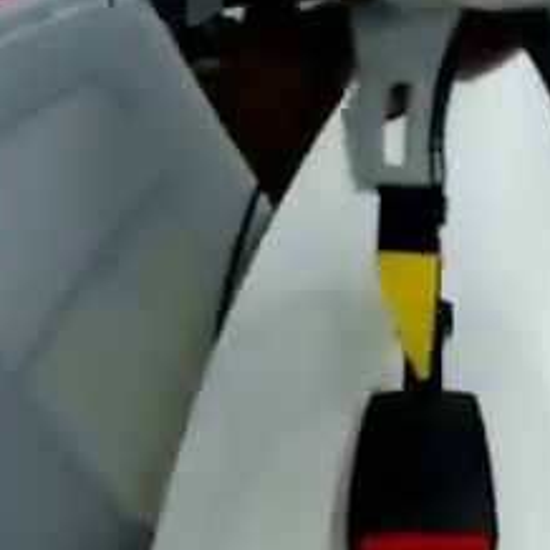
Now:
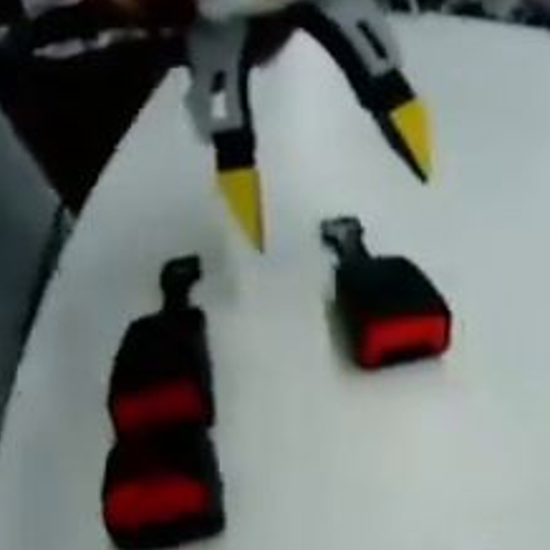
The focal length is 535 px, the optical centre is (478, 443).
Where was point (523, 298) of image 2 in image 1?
out of view
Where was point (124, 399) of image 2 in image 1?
[387, 524]
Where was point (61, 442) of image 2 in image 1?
[260, 532]
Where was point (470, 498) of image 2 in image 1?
out of view
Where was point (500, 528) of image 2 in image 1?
out of view
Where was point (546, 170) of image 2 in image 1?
out of view
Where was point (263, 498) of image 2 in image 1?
out of view
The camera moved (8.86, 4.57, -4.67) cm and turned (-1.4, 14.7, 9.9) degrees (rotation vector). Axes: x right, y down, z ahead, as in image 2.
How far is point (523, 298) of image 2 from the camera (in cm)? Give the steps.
Same point in image 1: out of view, so can't triangulate
Depth ≈ 33.0 cm
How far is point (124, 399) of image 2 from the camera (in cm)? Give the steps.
Same point in image 1: (387, 524)
Lens distortion: too large to triangulate
Depth ≈ 18.9 cm
